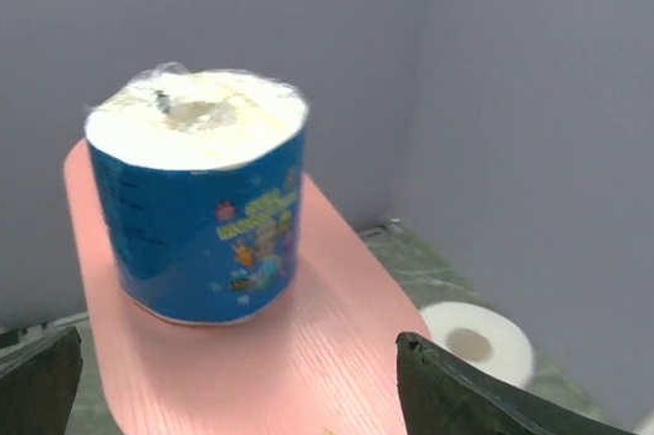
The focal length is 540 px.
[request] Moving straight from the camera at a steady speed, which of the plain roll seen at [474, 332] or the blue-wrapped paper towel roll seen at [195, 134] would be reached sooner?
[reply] The blue-wrapped paper towel roll
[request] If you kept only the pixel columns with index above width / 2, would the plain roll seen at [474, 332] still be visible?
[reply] Yes
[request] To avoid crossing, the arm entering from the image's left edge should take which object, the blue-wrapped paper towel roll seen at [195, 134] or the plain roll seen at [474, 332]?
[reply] The blue-wrapped paper towel roll
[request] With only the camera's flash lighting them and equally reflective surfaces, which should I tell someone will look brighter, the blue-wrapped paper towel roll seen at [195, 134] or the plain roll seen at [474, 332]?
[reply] The blue-wrapped paper towel roll
